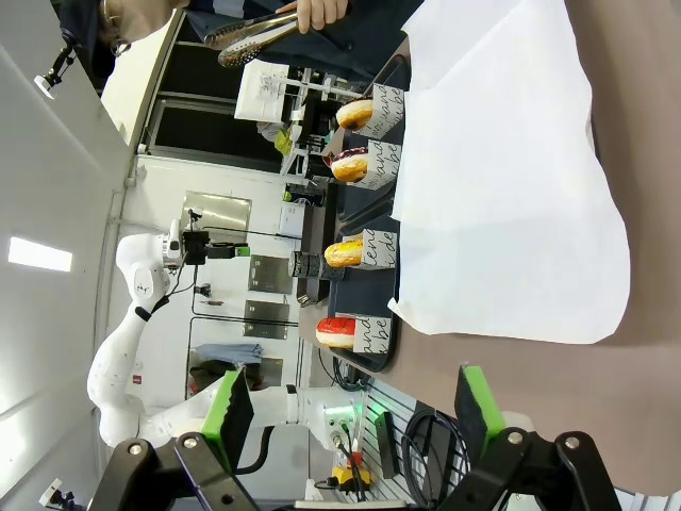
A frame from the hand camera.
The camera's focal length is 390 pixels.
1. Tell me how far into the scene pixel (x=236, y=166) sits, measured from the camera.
About 2.71m
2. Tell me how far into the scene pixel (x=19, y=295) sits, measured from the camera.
About 1.59m
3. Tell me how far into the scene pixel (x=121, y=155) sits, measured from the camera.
About 2.49m
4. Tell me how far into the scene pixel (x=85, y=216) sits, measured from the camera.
About 2.18m
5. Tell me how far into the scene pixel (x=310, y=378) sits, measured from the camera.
About 2.48m
